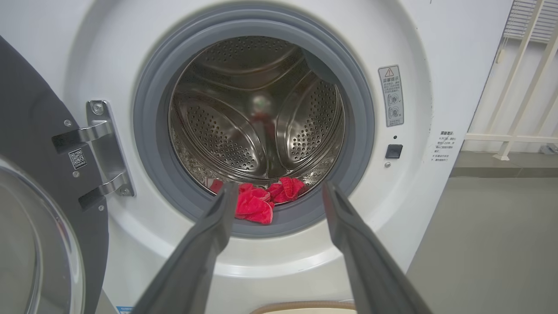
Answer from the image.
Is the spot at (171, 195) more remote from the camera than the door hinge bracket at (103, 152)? yes
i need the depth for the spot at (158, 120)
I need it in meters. Estimated at 0.278m.
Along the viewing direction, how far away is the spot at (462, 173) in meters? That's 1.188m.
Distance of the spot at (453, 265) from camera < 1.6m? yes
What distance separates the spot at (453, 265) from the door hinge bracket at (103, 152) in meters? Roughly 0.931m.
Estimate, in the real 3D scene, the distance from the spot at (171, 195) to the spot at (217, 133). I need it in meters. ~0.331m
